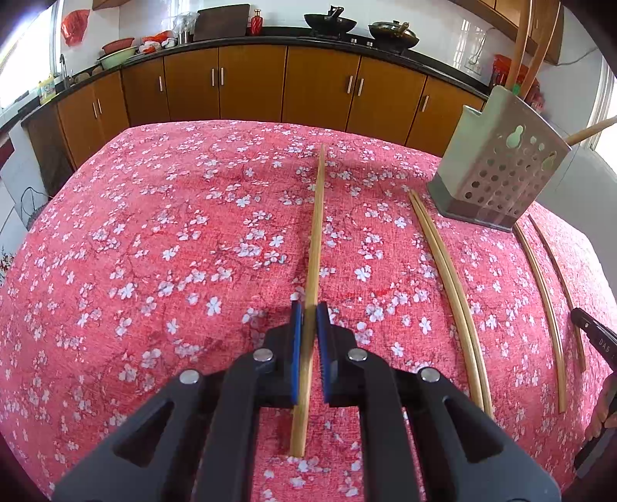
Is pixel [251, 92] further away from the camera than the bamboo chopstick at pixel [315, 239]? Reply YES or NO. YES
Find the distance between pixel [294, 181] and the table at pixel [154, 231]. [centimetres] 12.1 centimetres
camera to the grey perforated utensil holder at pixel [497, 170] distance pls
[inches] 6.0 inches
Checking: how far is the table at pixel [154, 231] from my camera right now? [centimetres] 14.4 centimetres
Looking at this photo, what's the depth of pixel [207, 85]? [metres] 0.992 metres
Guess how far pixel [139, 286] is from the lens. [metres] 0.118 metres
